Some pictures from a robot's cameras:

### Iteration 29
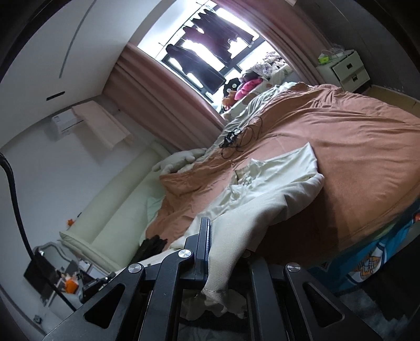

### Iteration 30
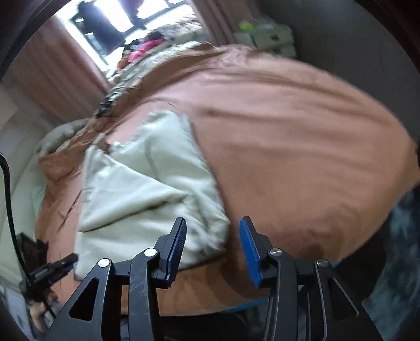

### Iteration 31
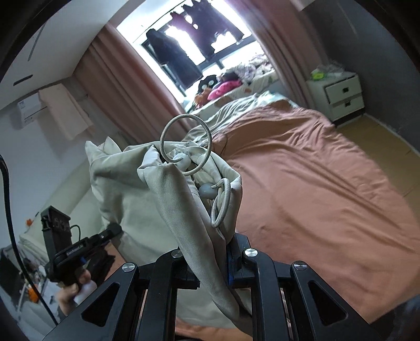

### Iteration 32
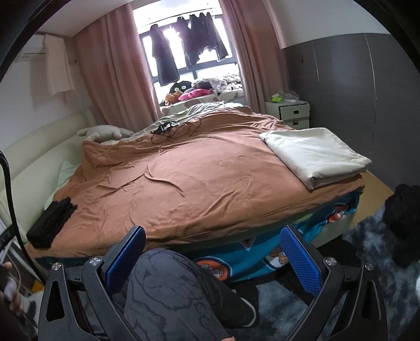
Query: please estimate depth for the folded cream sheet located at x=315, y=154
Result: Approximately 0.46m.
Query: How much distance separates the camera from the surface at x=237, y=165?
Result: Approximately 0.61m.
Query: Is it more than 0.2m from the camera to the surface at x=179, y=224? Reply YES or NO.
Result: YES.
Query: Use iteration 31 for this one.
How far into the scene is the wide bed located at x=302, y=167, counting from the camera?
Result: Approximately 0.47m.
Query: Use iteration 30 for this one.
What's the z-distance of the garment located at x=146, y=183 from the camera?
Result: Approximately 0.22m.
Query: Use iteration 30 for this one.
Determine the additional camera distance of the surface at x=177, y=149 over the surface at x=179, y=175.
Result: Approximately 0.03m.
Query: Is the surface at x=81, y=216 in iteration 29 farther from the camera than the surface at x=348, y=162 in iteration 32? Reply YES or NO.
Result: YES.
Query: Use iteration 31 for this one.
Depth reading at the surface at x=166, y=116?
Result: Approximately 1.64m.
